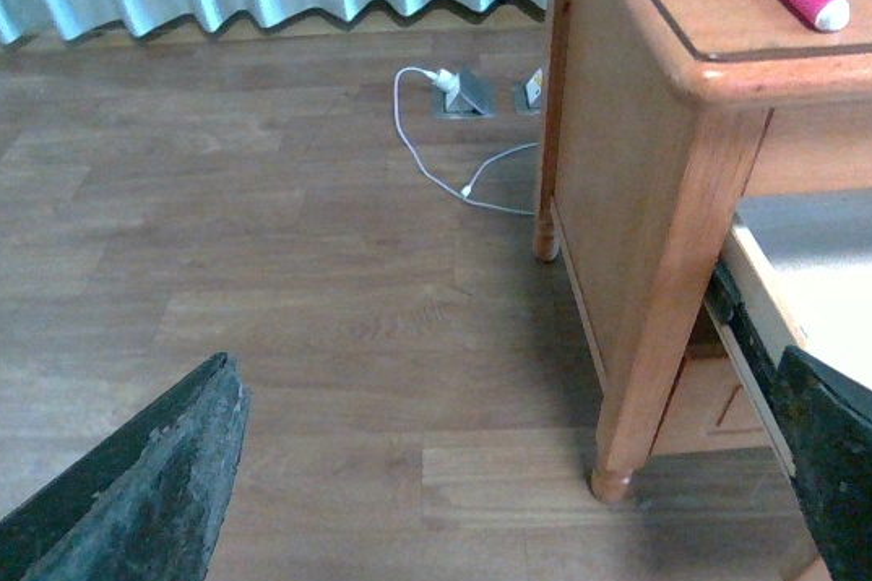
- How far does the TCP still need to travel forward to reach the level of the pink marker? Round it.
- 10 inches
- How big is the sideways gap from the hand to the pink marker, and which way? Round it.
- right: 7 inches
- Gripper vs the pink marker in the camera picture: move up or move down to point straight at it?
- up
